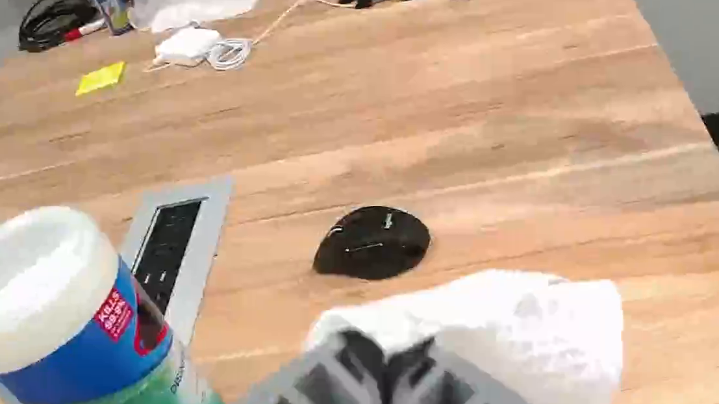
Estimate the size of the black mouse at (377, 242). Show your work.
Physical size ≈ 9.2 cm
Edges: (325, 235), (426, 249)
Size in pixels = √((426 − 325)² + (249 − 235)²) = 102 px
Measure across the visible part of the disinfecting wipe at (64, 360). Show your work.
Physical size ≈ 9.6 cm
Edges: (9, 402), (148, 297)
Size in pixels = √((148 − 9)² + (402 − 297)²) = 174 px
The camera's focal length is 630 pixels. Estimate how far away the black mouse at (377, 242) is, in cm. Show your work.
Distance = focal length × physical size ÷ size in pixels = 630 × 9.2 ÷ 102 = 56.8 cm
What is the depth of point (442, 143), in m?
0.693
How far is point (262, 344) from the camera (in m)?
0.531
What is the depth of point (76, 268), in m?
0.330
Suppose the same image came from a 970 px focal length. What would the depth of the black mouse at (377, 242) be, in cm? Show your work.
Distance = focal length × physical size ÷ size in pixels = 970 × 9.2 ÷ 102 = 87.5 cm
